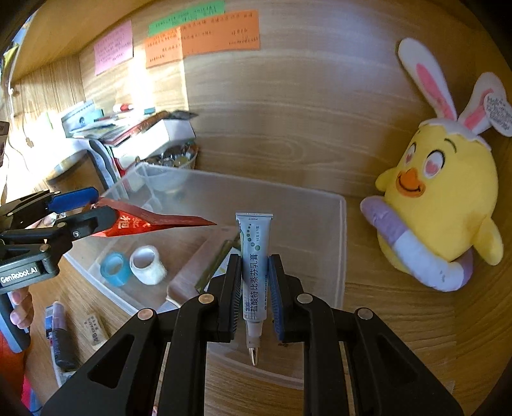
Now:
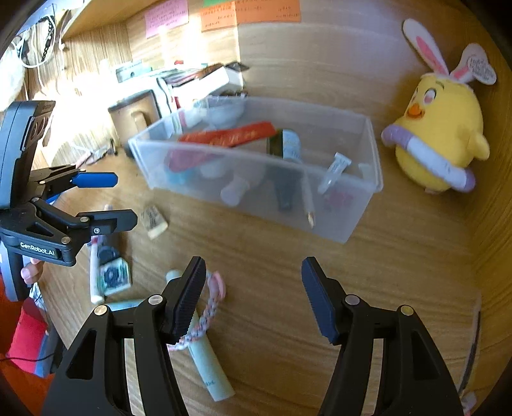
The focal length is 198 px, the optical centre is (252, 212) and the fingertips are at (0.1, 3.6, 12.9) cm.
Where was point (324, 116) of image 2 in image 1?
[287, 193]
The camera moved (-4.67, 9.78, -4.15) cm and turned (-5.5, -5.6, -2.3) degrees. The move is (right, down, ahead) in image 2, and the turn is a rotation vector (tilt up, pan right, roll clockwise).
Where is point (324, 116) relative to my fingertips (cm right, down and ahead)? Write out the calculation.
Match in image 1: (287, 193)
Lens distortion: too large to triangulate
Depth by eye ≈ 23.1 cm
Right of the camera ≈ 9.7 cm
Down from the camera ≈ -13.0 cm
Offset = (right, down, depth) − fingertips = (9.7, -13.0, 23.1) − (0.1, 3.6, 12.9) = (9.6, -16.6, 10.2) cm
Is that point where the fingertips would close? no
